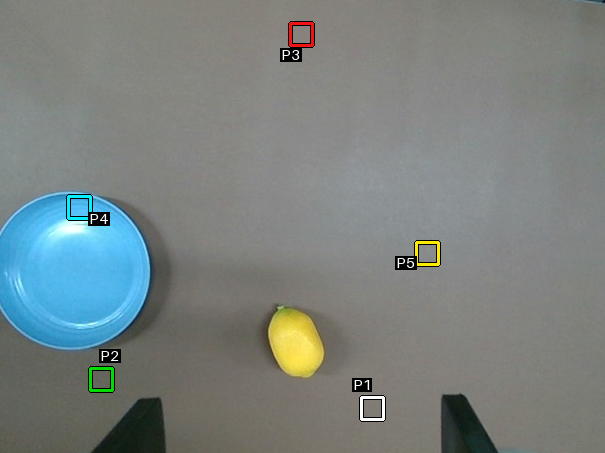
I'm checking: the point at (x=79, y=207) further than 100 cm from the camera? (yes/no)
No.
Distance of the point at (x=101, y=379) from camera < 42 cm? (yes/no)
No.
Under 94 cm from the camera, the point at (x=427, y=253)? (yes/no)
Yes.
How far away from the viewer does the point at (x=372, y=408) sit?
The camera is 61.2 cm from the point at (x=372, y=408).
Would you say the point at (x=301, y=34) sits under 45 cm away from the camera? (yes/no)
No.
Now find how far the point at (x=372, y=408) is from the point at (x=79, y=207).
Looks like 45.7 cm.
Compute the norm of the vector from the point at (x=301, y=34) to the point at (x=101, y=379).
51.9 cm or so.
